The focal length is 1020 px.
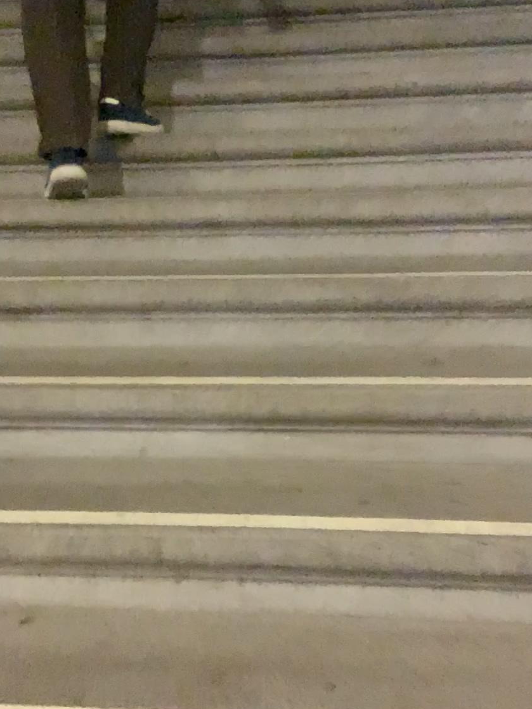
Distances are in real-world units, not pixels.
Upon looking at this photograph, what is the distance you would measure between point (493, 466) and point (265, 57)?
5.73 feet

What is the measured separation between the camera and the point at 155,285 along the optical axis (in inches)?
88.6

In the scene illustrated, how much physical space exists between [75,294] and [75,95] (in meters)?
0.65

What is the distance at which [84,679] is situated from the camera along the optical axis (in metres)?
1.42

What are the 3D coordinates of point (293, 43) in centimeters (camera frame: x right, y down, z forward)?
(8, -96, 315)

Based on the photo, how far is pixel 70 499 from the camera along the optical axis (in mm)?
1726

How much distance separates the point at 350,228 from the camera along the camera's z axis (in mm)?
2395

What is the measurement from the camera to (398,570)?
1568 millimetres

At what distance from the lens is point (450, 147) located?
8.66 feet

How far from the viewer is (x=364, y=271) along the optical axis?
7.36 ft

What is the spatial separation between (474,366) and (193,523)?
66cm

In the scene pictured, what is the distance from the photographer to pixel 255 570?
1.60m

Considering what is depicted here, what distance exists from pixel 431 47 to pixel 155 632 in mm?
2113

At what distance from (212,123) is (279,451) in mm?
1296

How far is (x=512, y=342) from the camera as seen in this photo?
6.46ft

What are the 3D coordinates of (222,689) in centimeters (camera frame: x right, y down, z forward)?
(-6, 46, 139)

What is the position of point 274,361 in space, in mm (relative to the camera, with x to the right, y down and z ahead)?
(16, 14, 1986)
